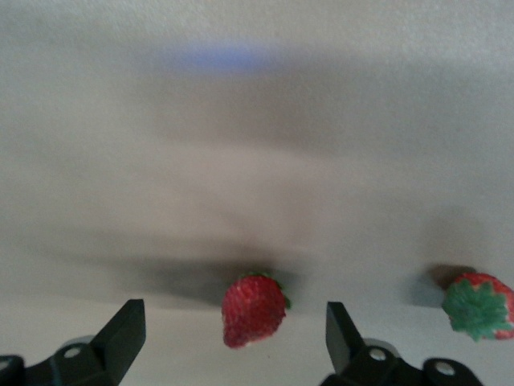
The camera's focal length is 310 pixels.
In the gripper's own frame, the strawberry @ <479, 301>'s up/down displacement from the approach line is 1.0 centimeters up.
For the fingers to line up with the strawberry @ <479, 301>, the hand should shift 11.6 centimeters right.
